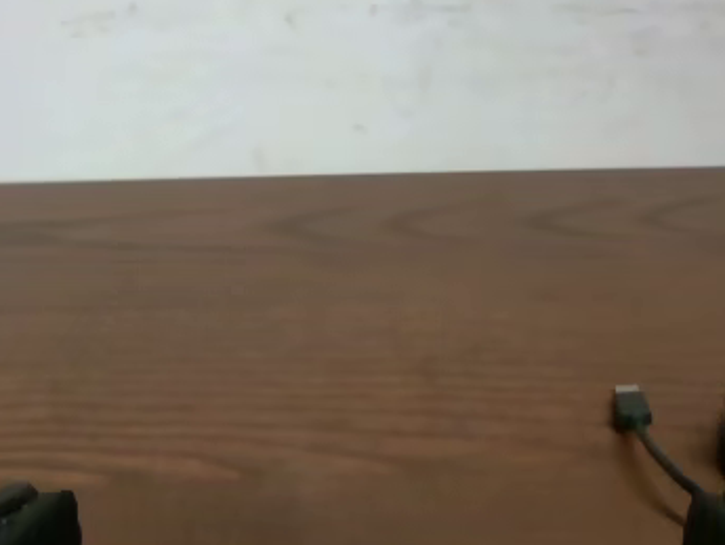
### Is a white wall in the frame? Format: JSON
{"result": true}

